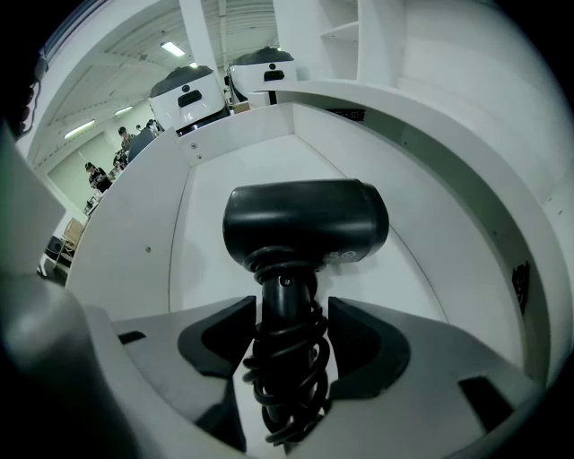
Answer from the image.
| lens-to-spot at (404, 242) distance (centimetres) | 12.3 |
| straight-line distance the spot at (378, 238) to the black hair dryer at (306, 220) (centimetres) | 5.8 |
| depth reading for the spot at (378, 238) (centimetres) | 9.1 |
| farther from viewpoint the spot at (211, 118) vs the spot at (302, 216) | spot at (211, 118) |
| the spot at (352, 232)/the spot at (198, 116) farther from lens | spot at (198, 116) |
